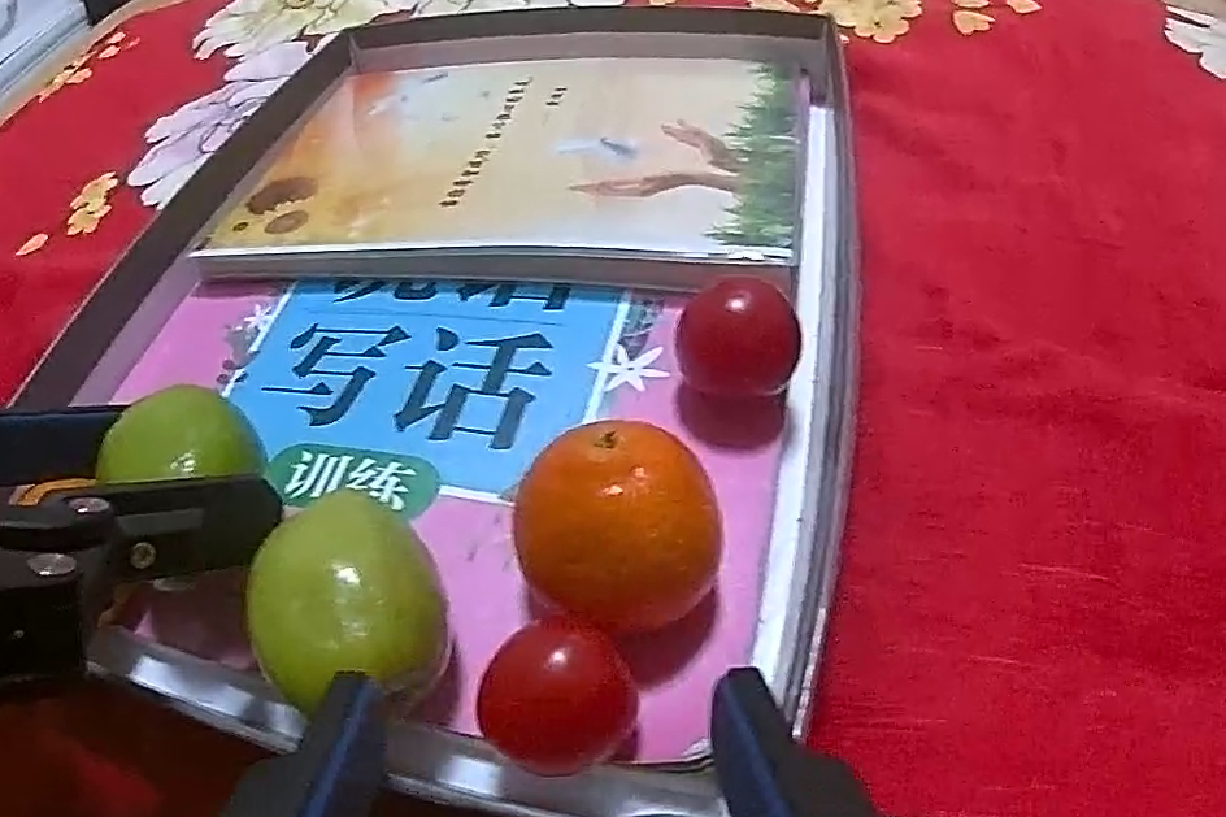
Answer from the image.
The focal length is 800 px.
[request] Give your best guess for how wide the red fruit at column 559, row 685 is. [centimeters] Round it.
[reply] around 3 centimeters
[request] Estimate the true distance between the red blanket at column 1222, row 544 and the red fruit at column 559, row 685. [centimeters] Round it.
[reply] around 16 centimeters
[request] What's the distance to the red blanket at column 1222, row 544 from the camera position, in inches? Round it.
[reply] around 6 inches
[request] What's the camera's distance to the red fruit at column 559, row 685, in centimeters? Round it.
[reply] around 13 centimeters
